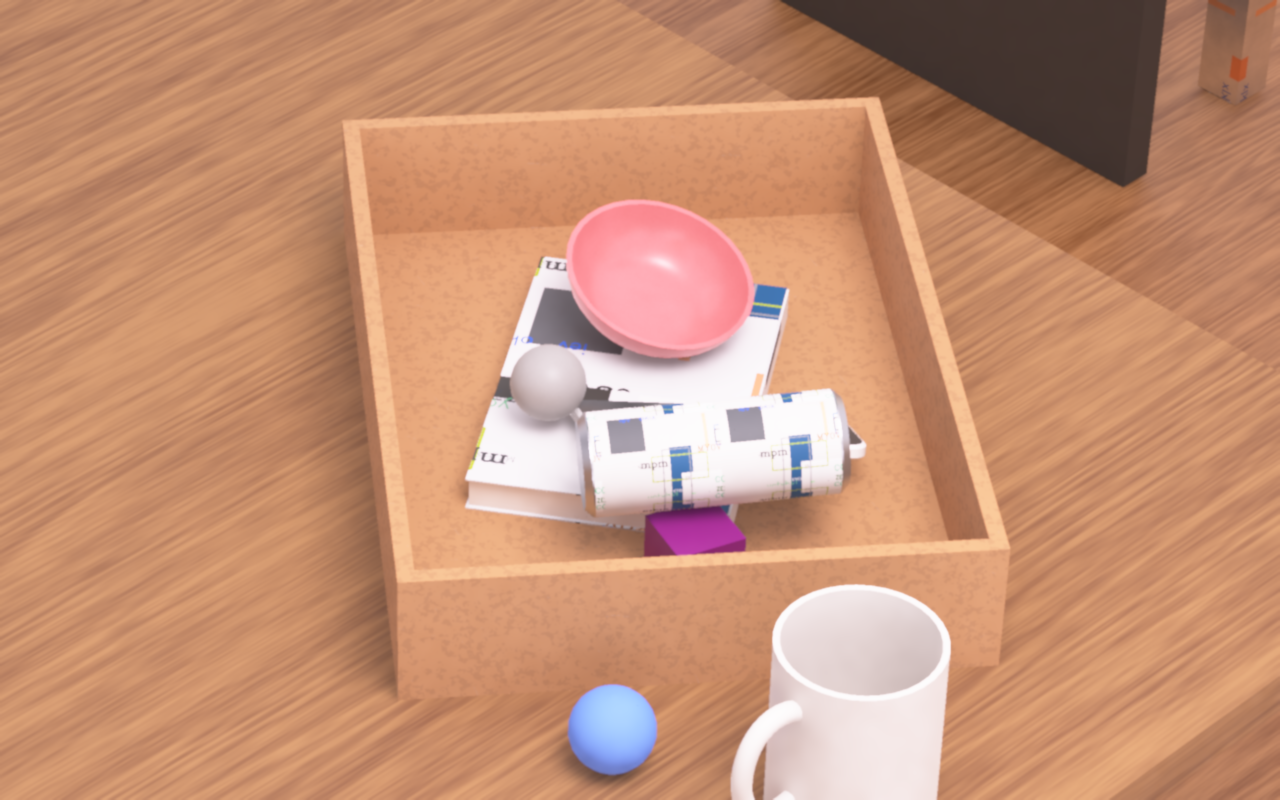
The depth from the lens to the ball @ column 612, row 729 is two hundred twelve centimetres.
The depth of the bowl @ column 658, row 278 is two hundred forty-two centimetres.
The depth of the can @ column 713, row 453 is two hundred twenty-two centimetres.
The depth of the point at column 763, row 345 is two hundred thirty-nine centimetres.
